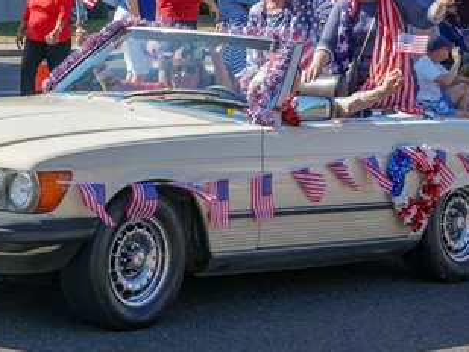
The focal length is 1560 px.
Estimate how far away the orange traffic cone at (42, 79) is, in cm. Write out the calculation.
Edges: (44, 62), (38, 92)
Physical size ≈ 28.0 cm
Apparent size = √((44 − 38)² + (92 − 62)²) = 31 px
Distance = focal length × physical size / apparent size = 1560 × 28.0 / 31 = 1409.0 cm
